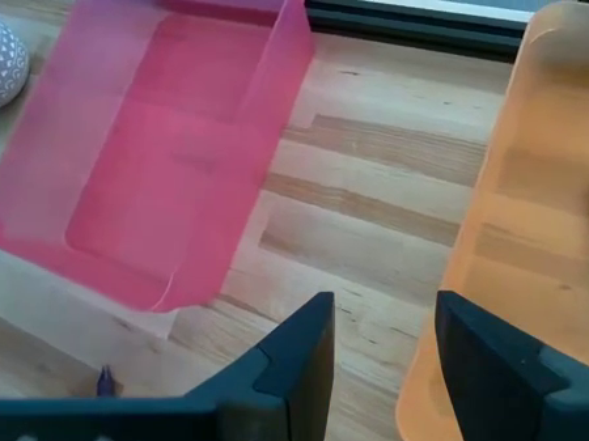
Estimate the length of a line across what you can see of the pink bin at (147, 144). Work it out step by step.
Real size ≈ 19.2 cm
Edge pixels: (40, 76), (265, 177)
Size in pixels = √((265 − 40)² + (177 − 76)²) = 247 px
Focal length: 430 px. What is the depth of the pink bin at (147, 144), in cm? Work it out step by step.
Depth = focal length × real size ÷ size in pixels = 430 × 19.2 ÷ 247 = 33.4 cm
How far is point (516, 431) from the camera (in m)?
0.067
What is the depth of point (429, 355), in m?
0.277
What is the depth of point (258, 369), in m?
0.067
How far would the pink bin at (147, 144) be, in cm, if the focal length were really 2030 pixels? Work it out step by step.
Depth = focal length × real size ÷ size in pixels = 2030 × 19.2 ÷ 247 = 157.8 cm
